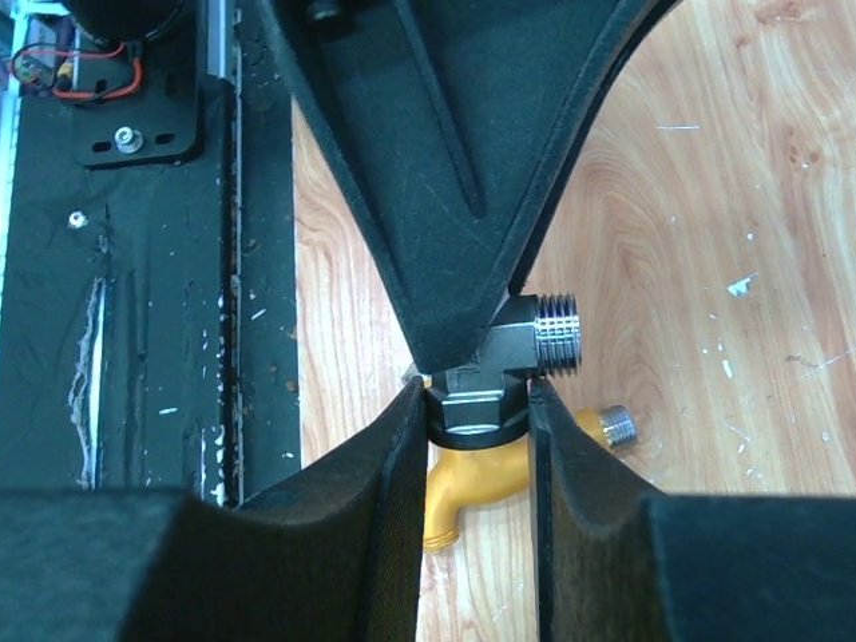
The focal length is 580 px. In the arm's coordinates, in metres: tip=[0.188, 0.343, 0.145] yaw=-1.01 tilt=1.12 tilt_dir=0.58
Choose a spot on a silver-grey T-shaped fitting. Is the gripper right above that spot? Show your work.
Silver-grey T-shaped fitting: pixel (530, 348)
Spot straight below the gripper: (484, 393)
Gap right in the picture ≈ 0.011 m
Gap up in the picture ≈ 0.007 m
Picture right, in the arm's axes = (cos(yaw), sin(yaw)) = (cos(-1.01), sin(-1.01)) = (0.532, -0.847)
Picture up, in the arm's axes = (-sin(yaw), cos(yaw)) = (0.847, 0.532)
Move = gap right · picture right + gap up · picture up = 0.011 · (0.532, -0.847) + 0.007 · (0.847, 0.532) = (0.012, -0.006) m
Goal = tip + move = (0.188, 0.343) + (0.012, -0.006) = (0.200, 0.337) m
Distance to move = √(0.012² + (-0.006)²) = 0.013 m
Lined up (within 0.02 m)? 0.013 < 0.02, so yes
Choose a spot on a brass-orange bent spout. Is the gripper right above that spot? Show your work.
Brass-orange bent spout: pixel (478, 478)
Spot straight below the gripper: (484, 393)
Gap right in the picture ≈ -0.009 m
Gap up in the picture ≈ -0.022 m
Picture right, in the arm's axes = (cos(yaw), sin(yaw)) = (cos(-1.01), sin(-1.01)) = (0.532, -0.847)
Picture up, in the arm's axes = (-sin(yaw), cos(yaw)) = (0.847, 0.532)
Move = gap right · picture right + gap up · picture up = -0.009 · (0.532, -0.847) + (-0.022) · (0.847, 0.532) = (-0.023, -0.004) m
Goal = tip + move = (0.188, 0.343) + (-0.023, -0.004) = (0.165, 0.339) m
Distance to move = √((-0.023)² + (-0.004)²) = 0.023 m
Lined up (within 0.02 m)? 0.023 ≥ 0.02, so no
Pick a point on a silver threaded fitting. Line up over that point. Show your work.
Silver threaded fitting: pixel (557, 314)
Spot straight below the gripper: (484, 393)
Gap right in the picture ≈ 0.017 m
Gap up in the picture ≈ 0.014 m
Picture right, in the arm's axes = (cos(yaw), sin(yaw)) = (cos(-1.01), sin(-1.01)) = (0.532, -0.847)
Picture up, in the arm's axes = (-sin(yaw), cos(yaw)) = (0.847, 0.532)
Move = gap right · picture right + gap up · picture up = 0.017 · (0.532, -0.847) + 0.014 · (0.847, 0.532) = (0.021, -0.007) m
Goal = tip + move = (0.188, 0.343) + (0.021, -0.007) = (0.209, 0.336) m
Distance to move = √(0.021² + (-0.007)²) = 0.022 m
Lined up to begin with (within 0.02 m)? 0.022 ≥ 0.02, so no
